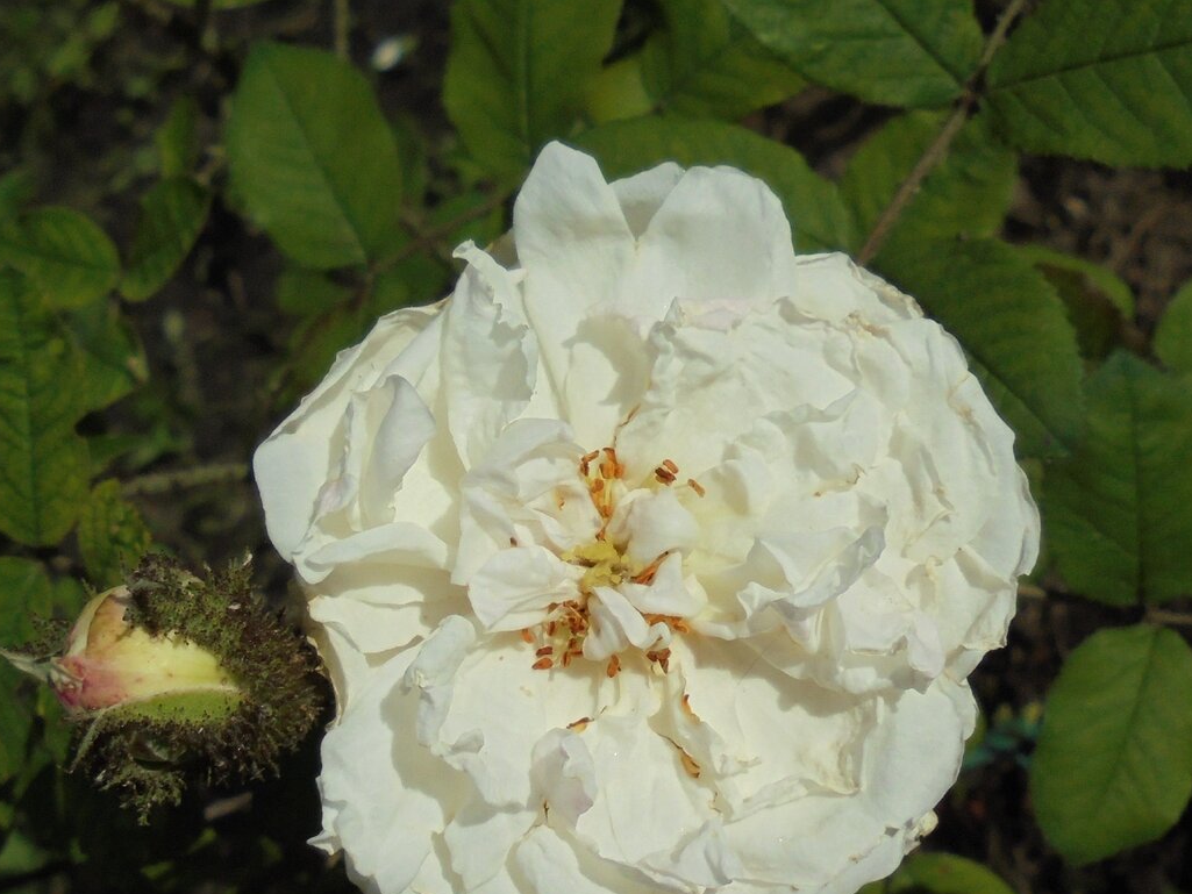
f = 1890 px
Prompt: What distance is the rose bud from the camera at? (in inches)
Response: Close to 6.7 in.

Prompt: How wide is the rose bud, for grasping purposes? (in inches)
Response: Around 0.8 in, I'd say.

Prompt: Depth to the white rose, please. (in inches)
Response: Close to 7.3 in.

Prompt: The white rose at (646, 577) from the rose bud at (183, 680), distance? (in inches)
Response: I'd say 1.8 in.

